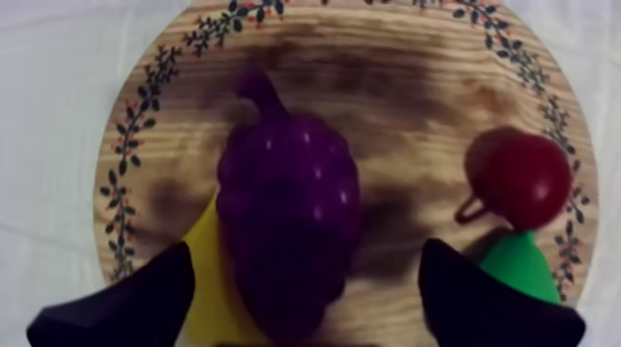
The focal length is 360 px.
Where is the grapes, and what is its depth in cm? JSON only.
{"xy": [287, 211], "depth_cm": 13.9}
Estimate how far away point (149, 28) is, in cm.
18.7
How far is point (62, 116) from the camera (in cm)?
19.2
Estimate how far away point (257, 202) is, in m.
0.141
